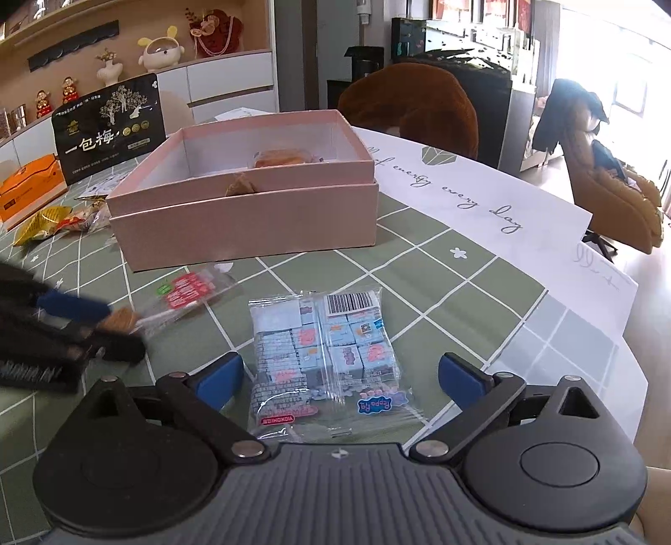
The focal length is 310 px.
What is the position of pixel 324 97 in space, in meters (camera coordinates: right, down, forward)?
(-0.152, -1.799, 2.649)

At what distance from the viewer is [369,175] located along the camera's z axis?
19.6 centimetres

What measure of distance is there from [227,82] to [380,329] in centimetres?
143.1

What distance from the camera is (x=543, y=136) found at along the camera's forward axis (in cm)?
139.9

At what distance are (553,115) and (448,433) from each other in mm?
1954

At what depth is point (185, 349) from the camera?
0.161 metres

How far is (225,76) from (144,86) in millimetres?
876

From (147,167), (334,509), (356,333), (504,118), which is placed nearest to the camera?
(334,509)

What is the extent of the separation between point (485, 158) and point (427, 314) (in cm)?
189.3

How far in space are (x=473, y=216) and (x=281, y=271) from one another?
18.3cm

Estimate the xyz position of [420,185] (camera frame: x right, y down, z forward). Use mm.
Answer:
(86, -104, 317)

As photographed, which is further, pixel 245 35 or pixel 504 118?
pixel 504 118

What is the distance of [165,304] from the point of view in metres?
0.178

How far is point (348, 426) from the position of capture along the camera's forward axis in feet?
0.427

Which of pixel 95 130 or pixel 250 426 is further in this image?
pixel 95 130

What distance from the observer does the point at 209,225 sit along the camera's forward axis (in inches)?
7.82

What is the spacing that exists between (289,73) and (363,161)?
3292 mm

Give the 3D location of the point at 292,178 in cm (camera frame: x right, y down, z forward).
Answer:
(-3.0, -6.7, 18.9)

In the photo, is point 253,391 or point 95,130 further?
point 95,130

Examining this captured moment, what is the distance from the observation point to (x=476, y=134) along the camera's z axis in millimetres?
786

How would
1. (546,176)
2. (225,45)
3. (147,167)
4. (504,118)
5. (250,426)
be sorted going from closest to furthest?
1. (250,426)
2. (147,167)
3. (225,45)
4. (504,118)
5. (546,176)

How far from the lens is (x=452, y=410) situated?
13.4cm

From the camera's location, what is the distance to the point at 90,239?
25.4cm
